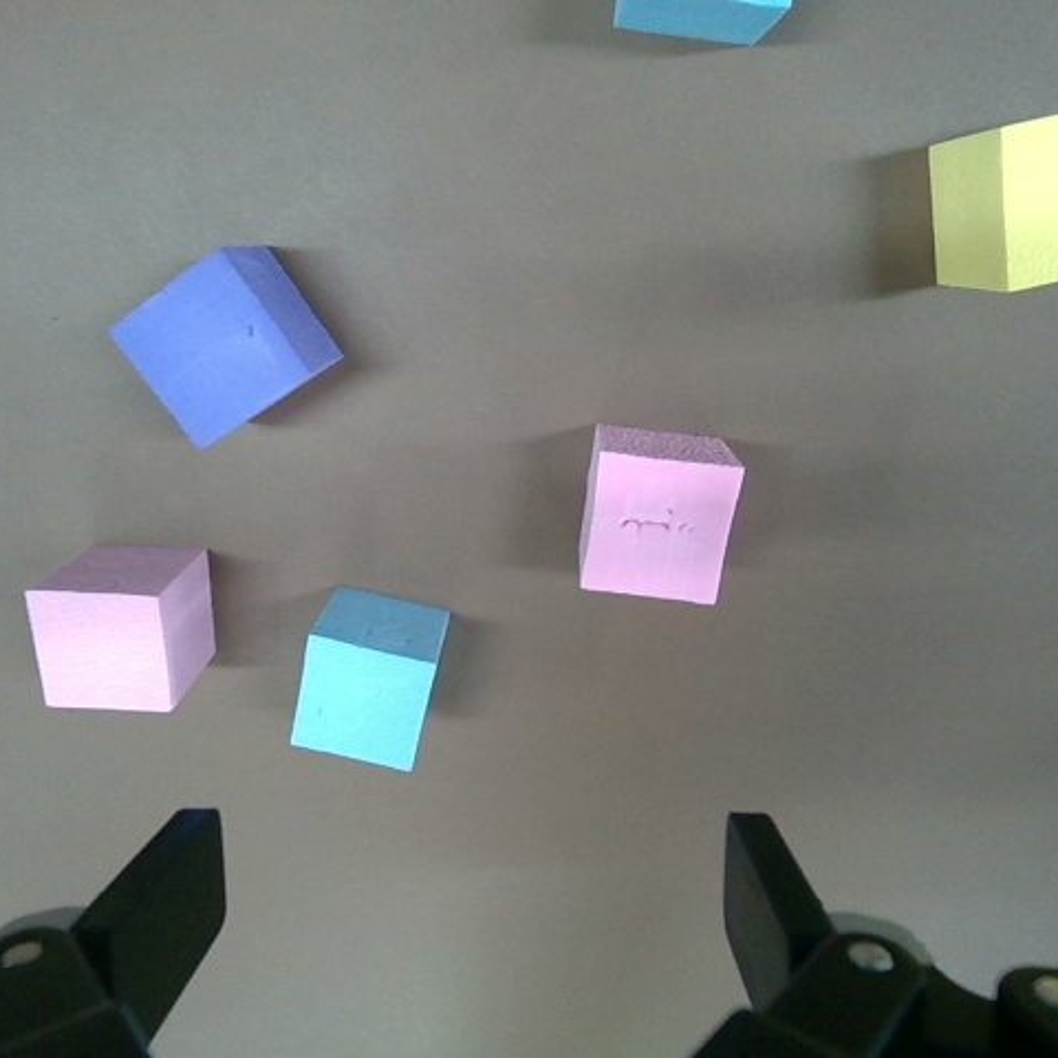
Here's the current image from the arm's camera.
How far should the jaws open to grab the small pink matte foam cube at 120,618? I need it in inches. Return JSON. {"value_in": 3.2}
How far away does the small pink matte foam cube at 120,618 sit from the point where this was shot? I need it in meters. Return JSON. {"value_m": 0.383}
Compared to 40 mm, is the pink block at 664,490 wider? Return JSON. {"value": true}
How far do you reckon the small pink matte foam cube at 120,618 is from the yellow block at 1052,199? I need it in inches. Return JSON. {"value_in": 16.5}
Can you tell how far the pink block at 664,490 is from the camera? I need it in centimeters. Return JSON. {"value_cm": 36.1}
